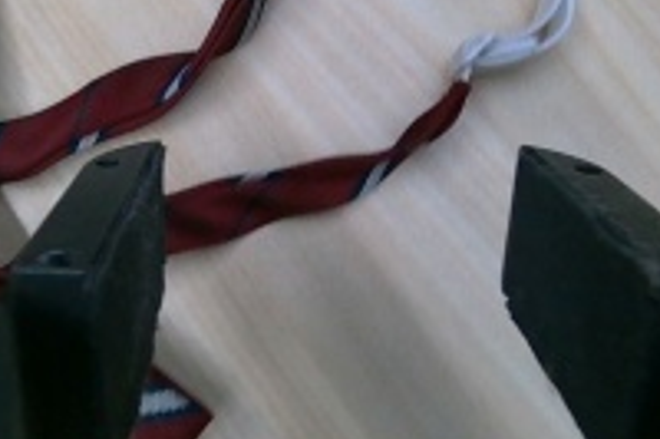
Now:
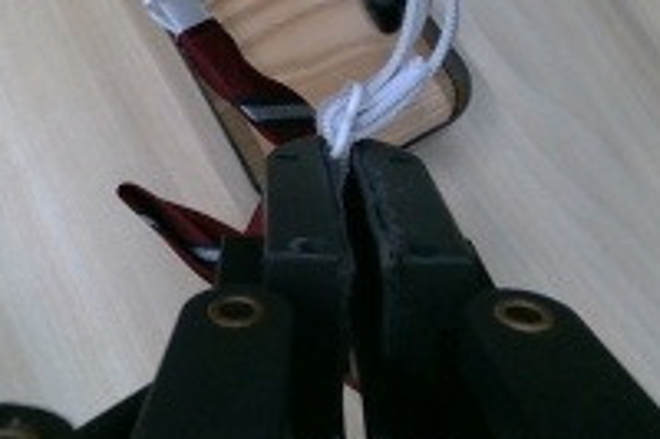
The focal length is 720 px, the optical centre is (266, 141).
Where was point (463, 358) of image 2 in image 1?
on the gripper
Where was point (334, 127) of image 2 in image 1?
moved
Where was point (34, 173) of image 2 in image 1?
out of view
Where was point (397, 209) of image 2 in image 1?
on the gripper
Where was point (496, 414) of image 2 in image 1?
on the gripper
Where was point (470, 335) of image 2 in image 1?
on the gripper
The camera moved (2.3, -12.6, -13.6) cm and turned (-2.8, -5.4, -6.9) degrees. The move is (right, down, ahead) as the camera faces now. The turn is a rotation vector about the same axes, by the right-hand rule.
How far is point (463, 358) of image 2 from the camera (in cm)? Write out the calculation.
Match in image 1: it moves with the camera, so can't triangulate
Depth ≈ 7.0 cm
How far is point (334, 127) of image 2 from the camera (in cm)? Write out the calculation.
Match in image 1: it moved, so can't triangulate
Depth ≈ 12.0 cm
